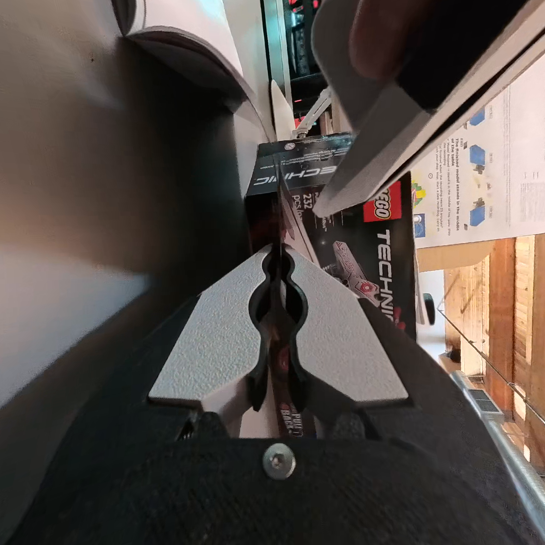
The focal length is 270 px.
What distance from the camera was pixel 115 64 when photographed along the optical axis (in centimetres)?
11.8

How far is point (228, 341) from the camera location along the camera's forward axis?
7.8cm

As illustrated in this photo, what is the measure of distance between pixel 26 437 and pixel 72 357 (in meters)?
0.02

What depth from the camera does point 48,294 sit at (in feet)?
0.28

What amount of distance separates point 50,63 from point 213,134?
0.386 ft

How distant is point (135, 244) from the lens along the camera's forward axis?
121 millimetres

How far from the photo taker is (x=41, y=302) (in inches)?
3.32

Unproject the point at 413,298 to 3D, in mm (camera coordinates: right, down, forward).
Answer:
(121, 22, 230)

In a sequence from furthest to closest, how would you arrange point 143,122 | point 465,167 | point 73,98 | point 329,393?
point 465,167 > point 143,122 > point 73,98 > point 329,393

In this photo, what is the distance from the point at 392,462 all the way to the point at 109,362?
0.328 ft

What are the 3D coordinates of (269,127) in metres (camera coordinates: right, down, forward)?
(-0.002, -0.188, 0.352)

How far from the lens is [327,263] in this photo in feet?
0.80

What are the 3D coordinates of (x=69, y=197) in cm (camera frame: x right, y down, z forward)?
(-6.9, -2.6, 9.5)

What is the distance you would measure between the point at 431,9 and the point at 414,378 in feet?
0.31

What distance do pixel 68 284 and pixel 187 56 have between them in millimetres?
129

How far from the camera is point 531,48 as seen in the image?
8.6 cm

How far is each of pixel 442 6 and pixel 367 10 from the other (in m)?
0.02

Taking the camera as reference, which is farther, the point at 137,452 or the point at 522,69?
the point at 522,69

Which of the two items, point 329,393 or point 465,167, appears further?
point 465,167

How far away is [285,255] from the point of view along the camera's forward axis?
12.1 centimetres

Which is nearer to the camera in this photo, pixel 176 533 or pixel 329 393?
pixel 176 533

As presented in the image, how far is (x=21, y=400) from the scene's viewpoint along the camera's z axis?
7.8 cm

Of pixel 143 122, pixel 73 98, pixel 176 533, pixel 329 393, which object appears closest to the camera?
pixel 176 533
